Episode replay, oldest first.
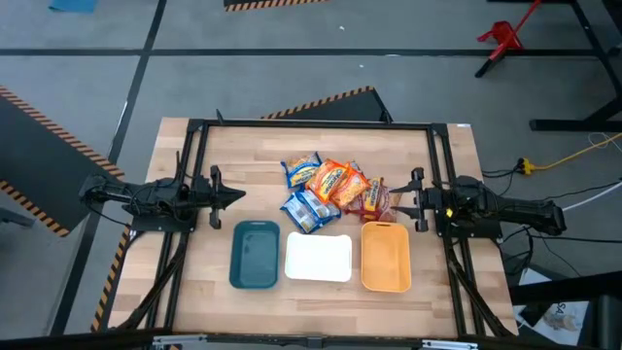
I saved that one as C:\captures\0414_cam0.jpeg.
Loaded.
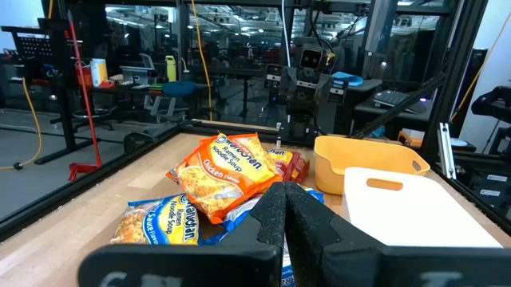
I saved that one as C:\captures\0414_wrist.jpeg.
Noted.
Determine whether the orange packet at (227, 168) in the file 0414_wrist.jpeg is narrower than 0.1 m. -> no
